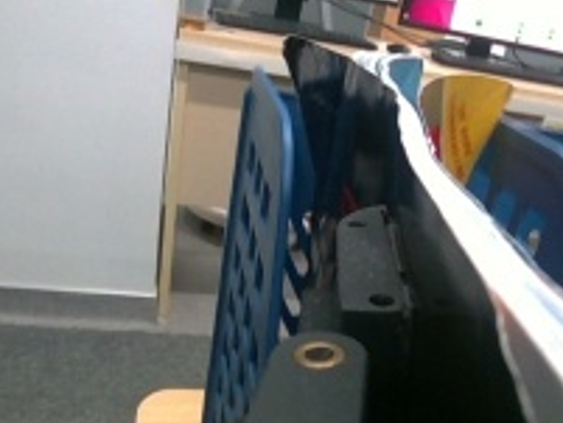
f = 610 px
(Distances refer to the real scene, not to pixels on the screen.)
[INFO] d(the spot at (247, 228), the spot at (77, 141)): 1.32 m
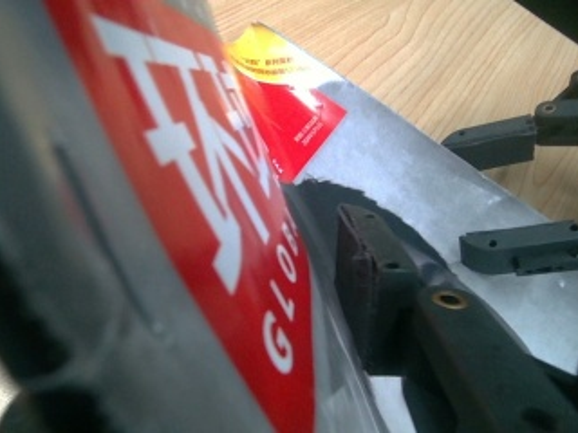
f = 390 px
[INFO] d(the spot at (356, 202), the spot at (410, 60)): 0.12 m
